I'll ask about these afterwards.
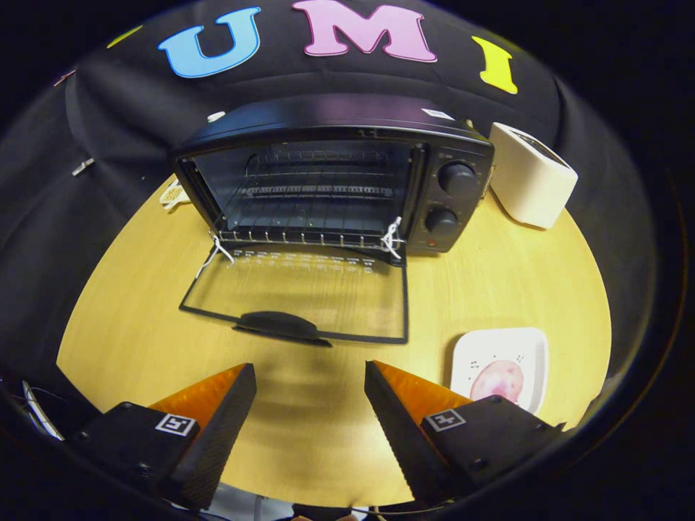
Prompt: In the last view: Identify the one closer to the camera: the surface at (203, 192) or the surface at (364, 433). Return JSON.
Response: {"result": "surface at (364, 433)"}

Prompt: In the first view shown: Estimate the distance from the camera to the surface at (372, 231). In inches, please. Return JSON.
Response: {"result_in": 11.0}

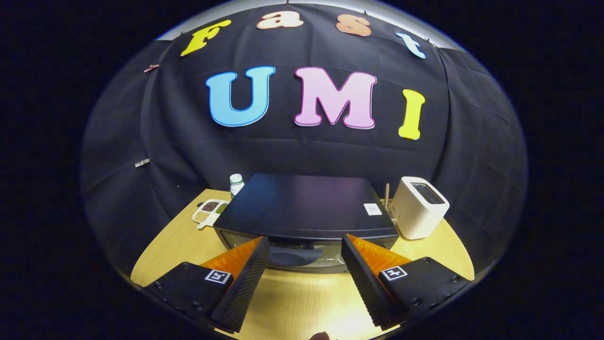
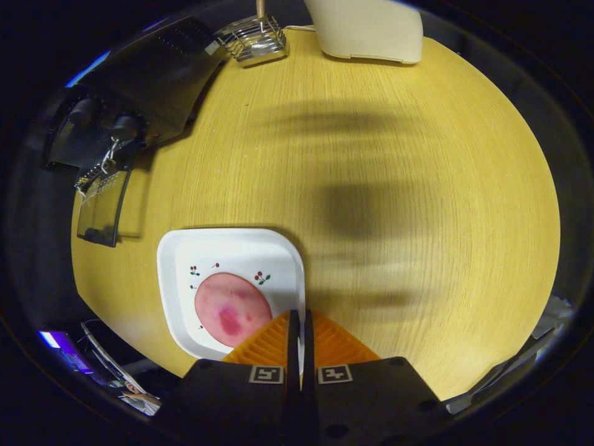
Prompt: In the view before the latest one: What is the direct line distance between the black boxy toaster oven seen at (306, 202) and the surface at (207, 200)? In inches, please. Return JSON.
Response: {"result_in": 17.3}

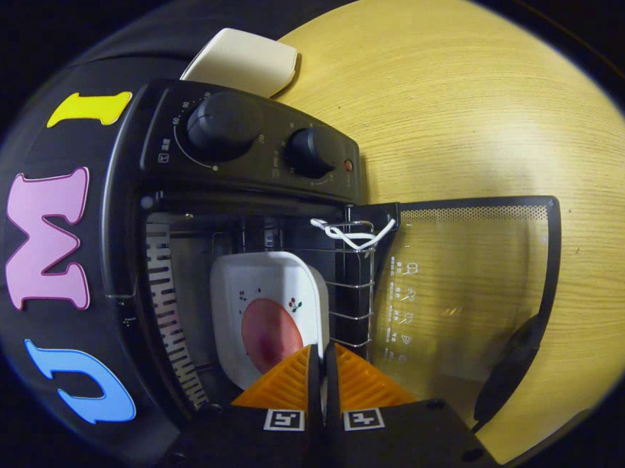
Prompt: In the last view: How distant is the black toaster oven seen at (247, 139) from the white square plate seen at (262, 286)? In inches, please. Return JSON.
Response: {"result_in": 5.0}

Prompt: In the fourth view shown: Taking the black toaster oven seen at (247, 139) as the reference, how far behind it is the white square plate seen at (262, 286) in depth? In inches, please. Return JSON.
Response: {"result_in": 2.8}

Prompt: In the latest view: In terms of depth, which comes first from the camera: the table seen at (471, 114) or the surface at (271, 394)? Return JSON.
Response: {"result": "surface at (271, 394)"}

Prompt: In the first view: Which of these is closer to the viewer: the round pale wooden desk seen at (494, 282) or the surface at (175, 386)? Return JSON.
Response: {"result": "surface at (175, 386)"}

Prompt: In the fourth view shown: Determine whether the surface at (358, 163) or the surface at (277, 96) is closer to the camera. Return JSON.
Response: {"result": "surface at (358, 163)"}

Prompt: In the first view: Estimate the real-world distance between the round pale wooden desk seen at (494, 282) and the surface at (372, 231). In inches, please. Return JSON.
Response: {"result_in": 7.7}

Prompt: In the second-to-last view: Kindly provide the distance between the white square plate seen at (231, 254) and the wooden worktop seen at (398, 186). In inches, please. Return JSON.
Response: {"result_in": 5.8}

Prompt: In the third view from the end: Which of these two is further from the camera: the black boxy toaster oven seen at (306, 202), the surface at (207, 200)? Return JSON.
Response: {"result": "surface at (207, 200)"}

